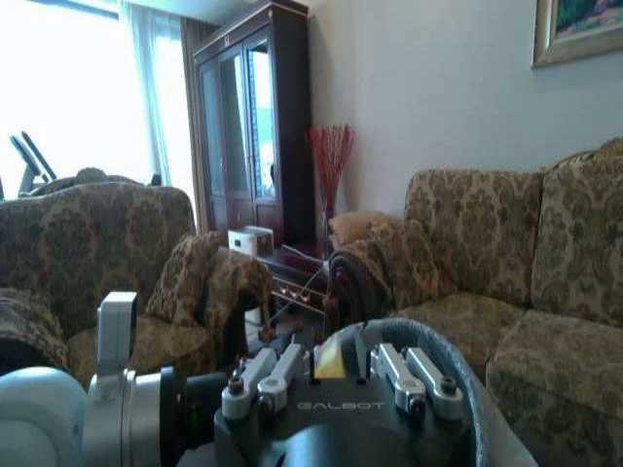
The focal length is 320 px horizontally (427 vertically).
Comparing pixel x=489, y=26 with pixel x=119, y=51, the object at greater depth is pixel x=119, y=51.
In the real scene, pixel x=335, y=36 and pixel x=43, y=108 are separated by 2.95 m, point to point.
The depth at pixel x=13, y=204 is 1.46 m.
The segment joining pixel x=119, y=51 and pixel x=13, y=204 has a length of 2.69 m.
